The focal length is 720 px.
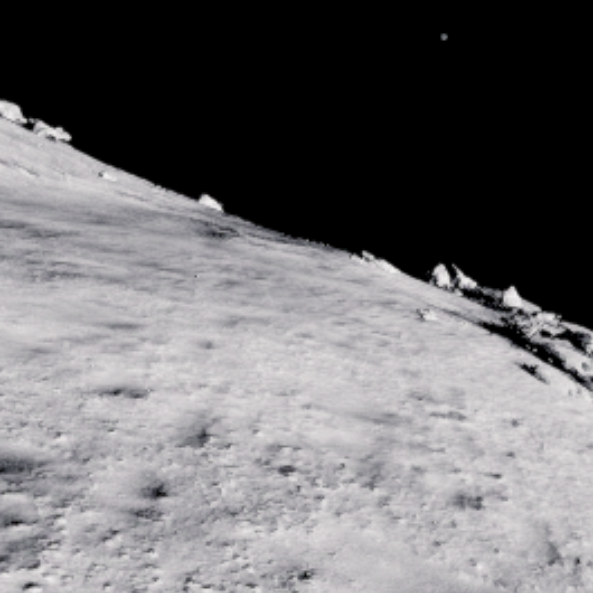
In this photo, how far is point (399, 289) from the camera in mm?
20829

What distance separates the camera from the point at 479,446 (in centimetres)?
1078

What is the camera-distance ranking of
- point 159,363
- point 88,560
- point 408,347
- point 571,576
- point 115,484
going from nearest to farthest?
point 88,560, point 115,484, point 571,576, point 159,363, point 408,347

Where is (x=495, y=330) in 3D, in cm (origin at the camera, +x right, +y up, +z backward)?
(622, -96, -2210)

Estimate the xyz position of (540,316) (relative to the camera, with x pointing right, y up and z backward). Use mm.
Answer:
(16394, -1205, -47303)

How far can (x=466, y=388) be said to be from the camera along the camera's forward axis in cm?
1324

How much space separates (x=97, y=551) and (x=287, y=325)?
7622mm

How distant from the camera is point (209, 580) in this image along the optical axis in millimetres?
5529

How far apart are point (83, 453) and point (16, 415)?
0.80 metres

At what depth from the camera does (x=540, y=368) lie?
15.8m

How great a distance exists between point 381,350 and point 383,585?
7.34m

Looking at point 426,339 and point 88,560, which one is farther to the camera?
point 426,339

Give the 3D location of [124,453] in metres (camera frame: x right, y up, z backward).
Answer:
(-1.55, -1.38, -7.06)

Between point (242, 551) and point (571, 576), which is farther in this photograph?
point (571, 576)

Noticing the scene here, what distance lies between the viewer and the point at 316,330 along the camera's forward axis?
13.1m

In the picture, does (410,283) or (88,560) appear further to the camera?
(410,283)

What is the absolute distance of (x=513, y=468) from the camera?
1042 cm

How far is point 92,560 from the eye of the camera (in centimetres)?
534

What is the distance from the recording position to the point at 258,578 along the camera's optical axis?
18.9ft

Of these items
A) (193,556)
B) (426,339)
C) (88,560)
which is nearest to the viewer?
(88,560)

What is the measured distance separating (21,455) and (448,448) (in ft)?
19.3

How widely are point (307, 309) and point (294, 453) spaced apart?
6.17m

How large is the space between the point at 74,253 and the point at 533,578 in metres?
9.25
